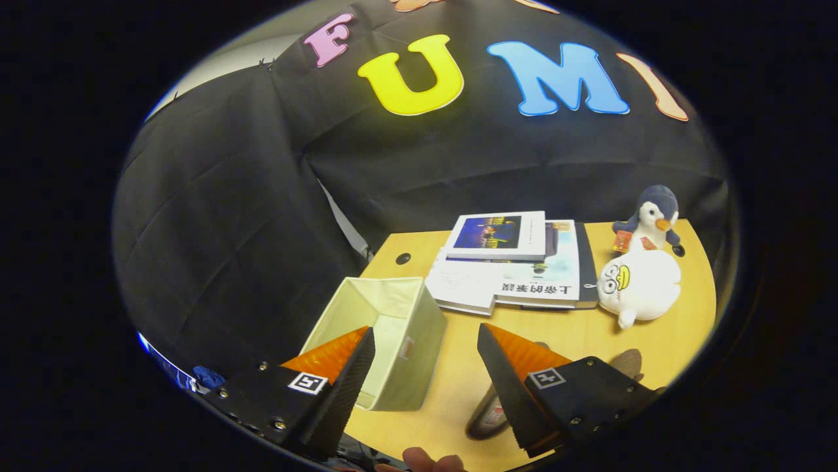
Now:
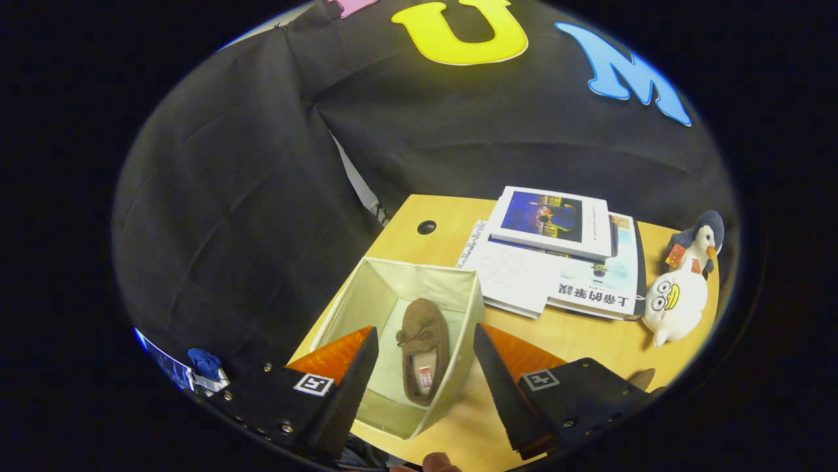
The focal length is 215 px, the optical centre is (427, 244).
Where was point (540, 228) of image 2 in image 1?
[483, 243]
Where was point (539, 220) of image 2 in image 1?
[483, 237]
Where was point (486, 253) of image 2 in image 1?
[443, 269]
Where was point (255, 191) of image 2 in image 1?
[258, 232]
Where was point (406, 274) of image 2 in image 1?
[377, 289]
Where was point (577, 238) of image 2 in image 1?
[514, 245]
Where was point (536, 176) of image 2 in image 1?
[489, 204]
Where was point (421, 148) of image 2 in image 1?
[394, 192]
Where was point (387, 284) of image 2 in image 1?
[368, 301]
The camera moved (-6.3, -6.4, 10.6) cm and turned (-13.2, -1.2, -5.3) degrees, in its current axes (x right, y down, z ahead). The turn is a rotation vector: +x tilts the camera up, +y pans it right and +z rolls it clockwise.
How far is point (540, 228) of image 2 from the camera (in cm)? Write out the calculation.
Same point in image 1: (483, 243)
Lens distortion: too large to triangulate
Depth ≈ 35.4 cm
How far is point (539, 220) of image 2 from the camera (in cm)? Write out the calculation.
Same point in image 1: (483, 237)
Lens distortion: too large to triangulate
Depth ≈ 36.6 cm
